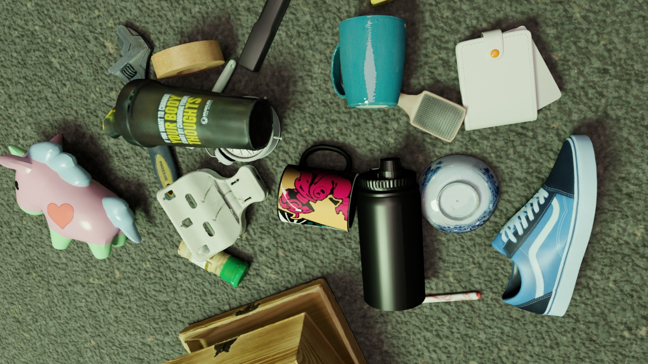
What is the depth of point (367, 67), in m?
0.552
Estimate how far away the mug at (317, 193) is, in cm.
65.0
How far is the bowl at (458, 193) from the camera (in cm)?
62.2
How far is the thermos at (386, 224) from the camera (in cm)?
63.2
